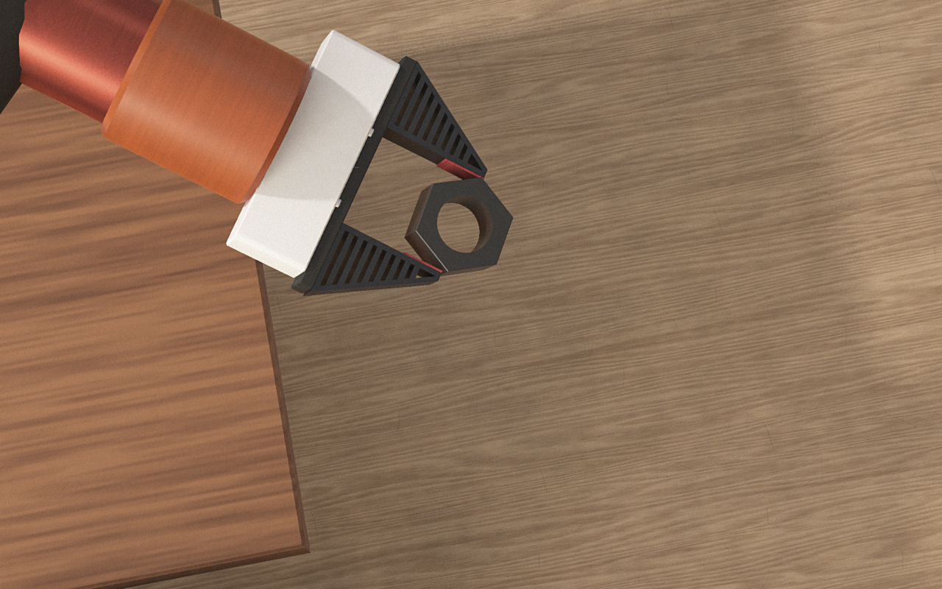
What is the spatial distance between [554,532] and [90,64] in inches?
41.09

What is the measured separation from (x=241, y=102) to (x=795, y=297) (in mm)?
1102

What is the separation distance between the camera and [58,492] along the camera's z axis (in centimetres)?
100.0

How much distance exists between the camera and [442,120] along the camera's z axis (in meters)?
0.765

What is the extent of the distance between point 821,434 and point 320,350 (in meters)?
0.494

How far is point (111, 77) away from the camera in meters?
0.703

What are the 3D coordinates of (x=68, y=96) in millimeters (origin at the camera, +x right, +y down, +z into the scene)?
(-164, -81, 713)

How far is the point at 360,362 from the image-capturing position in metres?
1.710

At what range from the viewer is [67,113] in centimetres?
105.9

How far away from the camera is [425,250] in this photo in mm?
753

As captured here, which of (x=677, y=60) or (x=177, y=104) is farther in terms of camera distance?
(x=677, y=60)

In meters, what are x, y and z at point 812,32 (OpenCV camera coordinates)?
(0.351, -0.270, 1.796)

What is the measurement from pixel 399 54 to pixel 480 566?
0.528 m

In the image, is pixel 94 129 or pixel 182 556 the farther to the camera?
pixel 94 129

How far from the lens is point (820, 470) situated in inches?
66.17

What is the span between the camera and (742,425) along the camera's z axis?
1.692 metres

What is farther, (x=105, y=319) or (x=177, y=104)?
(x=105, y=319)

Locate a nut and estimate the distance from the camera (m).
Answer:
(484, 213), 0.762 m
